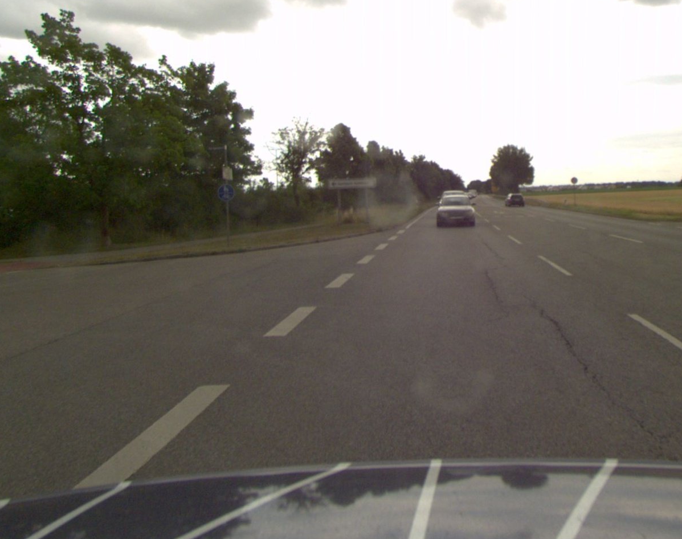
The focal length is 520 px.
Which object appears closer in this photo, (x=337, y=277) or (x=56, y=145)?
(x=337, y=277)

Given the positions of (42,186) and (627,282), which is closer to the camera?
(627,282)

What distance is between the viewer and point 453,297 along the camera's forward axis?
26.5ft

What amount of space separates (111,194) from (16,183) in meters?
4.32

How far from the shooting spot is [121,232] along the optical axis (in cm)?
2783

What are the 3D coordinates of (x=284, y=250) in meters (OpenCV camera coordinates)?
(-1.68, -0.66, 17.65)

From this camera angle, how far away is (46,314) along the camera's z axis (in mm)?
9641

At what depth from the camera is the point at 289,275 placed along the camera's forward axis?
11.8 meters

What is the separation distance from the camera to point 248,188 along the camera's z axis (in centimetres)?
3852

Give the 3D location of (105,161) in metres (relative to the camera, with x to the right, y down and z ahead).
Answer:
(-9.45, -4.60, 23.35)

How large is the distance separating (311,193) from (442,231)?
91.5 ft

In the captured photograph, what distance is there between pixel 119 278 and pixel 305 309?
7288 millimetres

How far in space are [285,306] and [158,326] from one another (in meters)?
1.71

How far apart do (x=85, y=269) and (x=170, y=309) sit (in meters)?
8.80

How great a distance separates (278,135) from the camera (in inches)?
1650

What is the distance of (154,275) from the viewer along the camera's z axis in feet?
44.8

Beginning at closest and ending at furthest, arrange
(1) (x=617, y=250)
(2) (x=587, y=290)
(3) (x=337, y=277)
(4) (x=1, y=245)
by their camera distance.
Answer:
(2) (x=587, y=290), (3) (x=337, y=277), (1) (x=617, y=250), (4) (x=1, y=245)

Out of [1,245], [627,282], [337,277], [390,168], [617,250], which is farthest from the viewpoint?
[390,168]

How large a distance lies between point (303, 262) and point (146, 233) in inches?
626

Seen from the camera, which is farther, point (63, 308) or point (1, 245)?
point (1, 245)

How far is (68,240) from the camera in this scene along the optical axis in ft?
82.3

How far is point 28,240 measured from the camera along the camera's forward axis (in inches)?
1011

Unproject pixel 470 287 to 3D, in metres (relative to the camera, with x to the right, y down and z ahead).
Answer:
(2.28, 0.32, 8.84)
